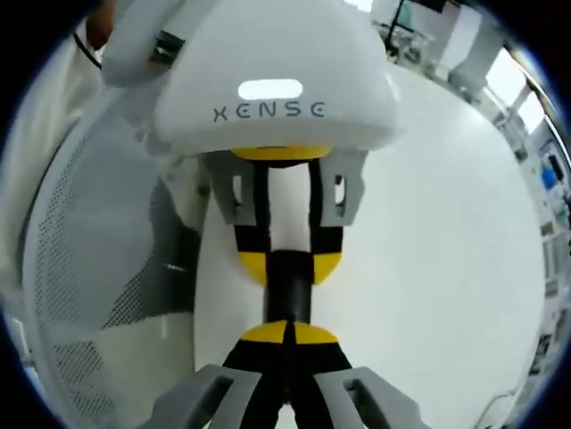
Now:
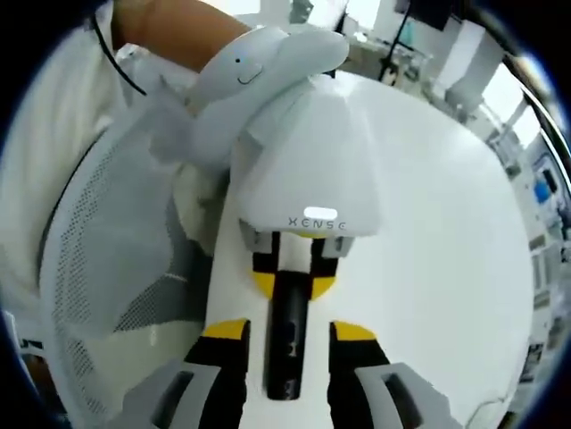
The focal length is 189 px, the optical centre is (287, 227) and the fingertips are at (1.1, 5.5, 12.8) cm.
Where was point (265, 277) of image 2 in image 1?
[254, 257]
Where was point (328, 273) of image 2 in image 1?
[332, 249]
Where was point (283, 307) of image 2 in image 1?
[281, 296]
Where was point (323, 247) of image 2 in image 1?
[322, 212]
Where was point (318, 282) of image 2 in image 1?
[320, 261]
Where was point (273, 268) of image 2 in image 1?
[265, 247]
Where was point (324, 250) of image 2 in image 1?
[323, 217]
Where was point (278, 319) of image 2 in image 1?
[276, 312]
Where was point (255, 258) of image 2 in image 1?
[237, 233]
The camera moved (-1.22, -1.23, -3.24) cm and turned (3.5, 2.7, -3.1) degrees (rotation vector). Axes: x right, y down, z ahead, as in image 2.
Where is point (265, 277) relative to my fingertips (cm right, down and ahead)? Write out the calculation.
Same point in image 1: (254, 257)
Lens distortion: small
With the camera's turn undone = (254, 257) rotated by (-3.5, -2.7, 3.1) degrees = (242, 267)
Parallax in x = 242 - 265 = -23 px
Pixels from centre = 242 - 287 = -45 px
Depth = (focal length * move right - pixels from centre * move ahead) / parallax = (189 * (-1.22) - (-45) * (-3.24)) / (-23) = (-230.58 - 145.8) / (-23) = -376.38 / (-23) = 16.4 cm
Right of the camera = (x - centre x) * depth / focal length = (265 - 287) * 16.4 / 189 = -1.9 cm
Down from the camera = (y - centre y) * depth / focal length = (277 - 227) * 16.4 / 189 = 4.3 cm
From the fingertips = (right, down, depth) - fingertips = (-1.9, 4.3, 16.4) - (1.1, 5.5, 12.8) = (-3.0, -1.2, 3.6) cm
Would closing now pinch that exact spot? no
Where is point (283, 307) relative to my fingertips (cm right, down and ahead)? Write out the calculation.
Same point in image 1: (281, 296)
Lens distortion: small
With the camera's turn undone = (281, 296) rotated by (-3.5, -2.7, 3.1) degrees = (268, 309)
Parallax in x = 268 - 283 = -15 px
Pixels from centre = 268 - 287 = -19 px
Depth = (focal length * move right - pixels from centre * move ahead) / parallax = (189 * (-1.22) - (-19) * (-3.24)) / (-15) = (-230.58 - 61.56) / (-15) = -292.14 / (-15) = 19.5 cm
Right of the camera: about -0.4 cm
Down from the camera: about 8.7 cm
From the fingertips = (right, down, depth) - fingertips = (-0.4, 8.7, 19.5) - (1.1, 5.5, 12.8) = (-1.5, 3.2, 6.7) cm
Would closing now pinch that exact spot? no
